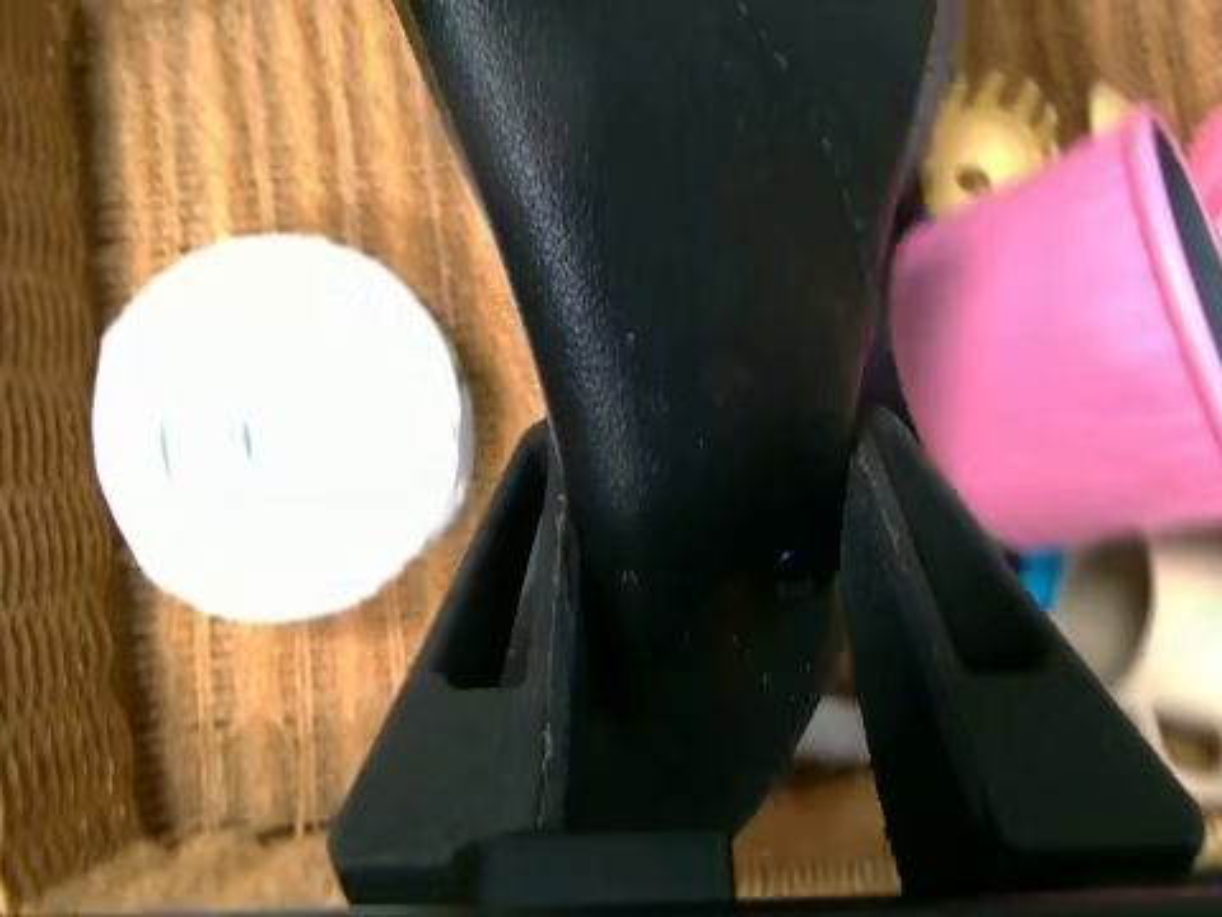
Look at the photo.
What is the depth value of the white round lid (mm)? Answer 'none' if you can't see it. 231 millimetres from the camera.
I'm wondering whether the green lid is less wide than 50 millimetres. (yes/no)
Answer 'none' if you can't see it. none
